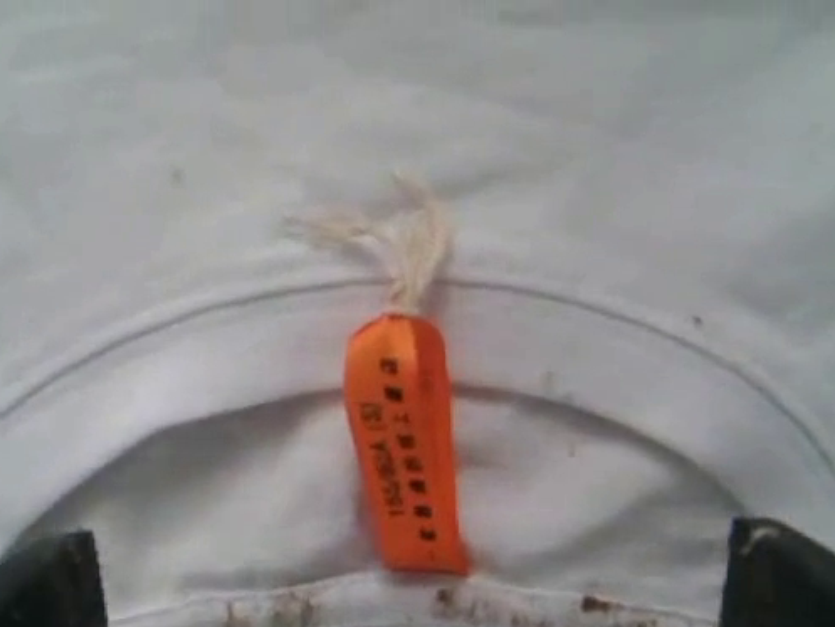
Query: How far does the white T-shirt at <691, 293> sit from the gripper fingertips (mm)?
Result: 71 millimetres
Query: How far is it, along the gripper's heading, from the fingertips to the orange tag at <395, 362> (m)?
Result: 0.021 metres
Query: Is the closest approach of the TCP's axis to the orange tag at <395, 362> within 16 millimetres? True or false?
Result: false
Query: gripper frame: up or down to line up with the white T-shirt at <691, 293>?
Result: up
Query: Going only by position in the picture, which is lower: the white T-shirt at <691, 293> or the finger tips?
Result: the finger tips
